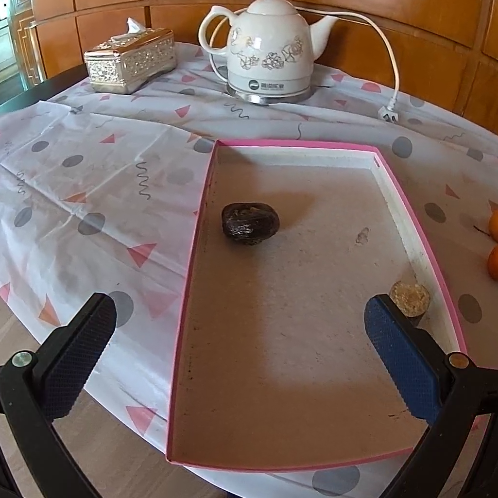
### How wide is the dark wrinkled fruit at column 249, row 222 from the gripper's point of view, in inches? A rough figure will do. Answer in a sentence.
The real-world width of the dark wrinkled fruit at column 249, row 222 is close to 2 inches.

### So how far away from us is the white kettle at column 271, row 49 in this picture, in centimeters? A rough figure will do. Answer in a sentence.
The estimated depth of the white kettle at column 271, row 49 from the camera is 40 centimeters.

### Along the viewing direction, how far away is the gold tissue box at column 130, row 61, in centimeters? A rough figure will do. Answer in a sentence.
The depth of the gold tissue box at column 130, row 61 is 49 centimeters.

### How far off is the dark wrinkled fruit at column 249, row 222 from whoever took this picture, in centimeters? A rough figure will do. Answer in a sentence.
The estimated depth of the dark wrinkled fruit at column 249, row 222 from the camera is 23 centimeters.

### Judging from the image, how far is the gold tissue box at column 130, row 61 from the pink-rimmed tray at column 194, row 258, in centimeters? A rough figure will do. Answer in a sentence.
The Euclidean distance from the gold tissue box at column 130, row 61 to the pink-rimmed tray at column 194, row 258 measures 46 centimeters.

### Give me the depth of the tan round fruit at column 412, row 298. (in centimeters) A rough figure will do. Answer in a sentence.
In camera coordinates, the tan round fruit at column 412, row 298 has a depth of 18 centimeters.

